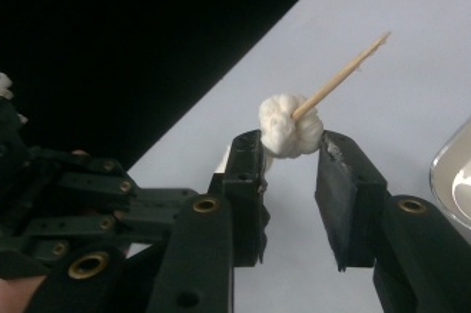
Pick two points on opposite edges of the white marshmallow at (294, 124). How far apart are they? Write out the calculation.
True span ≈ 2.0 cm
Edges: (261, 129), (320, 121)
Span in the image = √((320 − 261)² + (129 − 121)²) = 60 px
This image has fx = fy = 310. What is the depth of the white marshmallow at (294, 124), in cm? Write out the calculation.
Depth = focal length × true span / span in the image = 310 × 2.0 / 60 = 10.3 cm
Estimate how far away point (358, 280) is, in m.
0.181
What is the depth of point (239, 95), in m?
0.393
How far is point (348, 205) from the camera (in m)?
0.077
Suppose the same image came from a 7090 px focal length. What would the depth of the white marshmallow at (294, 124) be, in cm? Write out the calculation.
Depth = focal length × true span / span in the image = 7090 × 2.0 / 60 = 236.3 cm
